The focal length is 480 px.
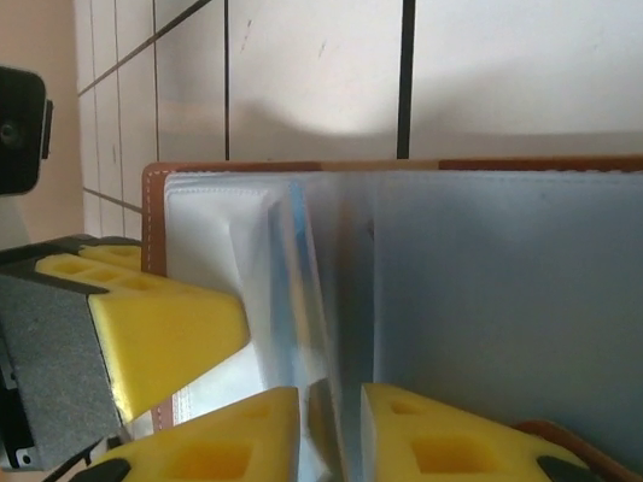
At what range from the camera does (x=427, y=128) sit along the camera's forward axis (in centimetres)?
10.0

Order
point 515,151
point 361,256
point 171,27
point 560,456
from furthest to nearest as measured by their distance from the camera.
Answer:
point 171,27 → point 361,256 → point 515,151 → point 560,456

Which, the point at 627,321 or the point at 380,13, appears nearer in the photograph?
the point at 627,321

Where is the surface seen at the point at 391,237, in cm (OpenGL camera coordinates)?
(1.4, 0.1, -9.8)

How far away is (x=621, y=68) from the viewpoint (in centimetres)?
6.8

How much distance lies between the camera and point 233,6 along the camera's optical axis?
0.570 feet

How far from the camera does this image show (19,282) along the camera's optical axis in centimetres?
12.3

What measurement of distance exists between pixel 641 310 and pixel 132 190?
1.050 ft

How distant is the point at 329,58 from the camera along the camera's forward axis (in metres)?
0.127

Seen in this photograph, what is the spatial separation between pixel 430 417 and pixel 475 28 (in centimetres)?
7.0

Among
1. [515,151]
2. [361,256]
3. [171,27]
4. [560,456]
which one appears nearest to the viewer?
[560,456]

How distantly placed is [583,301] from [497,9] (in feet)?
0.174

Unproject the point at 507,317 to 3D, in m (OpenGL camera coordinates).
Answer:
(0.031, -0.013, -0.079)

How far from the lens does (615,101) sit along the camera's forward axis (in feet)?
0.228

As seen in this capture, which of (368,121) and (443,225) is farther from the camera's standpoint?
(368,121)

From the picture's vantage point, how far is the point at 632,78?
6.7 centimetres

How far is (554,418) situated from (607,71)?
0.175 feet

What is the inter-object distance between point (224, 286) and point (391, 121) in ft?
0.206

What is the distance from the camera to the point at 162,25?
9.72 inches

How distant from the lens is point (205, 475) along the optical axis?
0.073 meters

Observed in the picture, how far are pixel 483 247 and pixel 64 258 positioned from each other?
0.418 feet

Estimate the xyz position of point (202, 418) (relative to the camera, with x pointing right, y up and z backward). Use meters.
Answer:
(-0.019, -0.028, -0.076)
